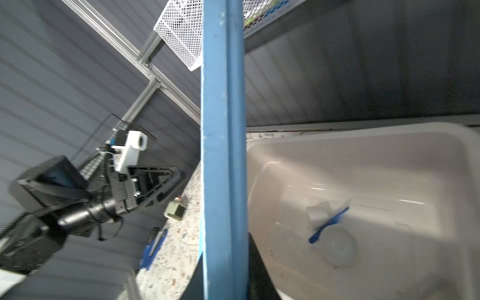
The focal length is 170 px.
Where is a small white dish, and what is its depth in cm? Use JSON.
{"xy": [337, 242], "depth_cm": 33.4}
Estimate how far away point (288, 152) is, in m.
0.363
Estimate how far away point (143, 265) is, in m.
0.682
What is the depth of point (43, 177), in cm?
23.7
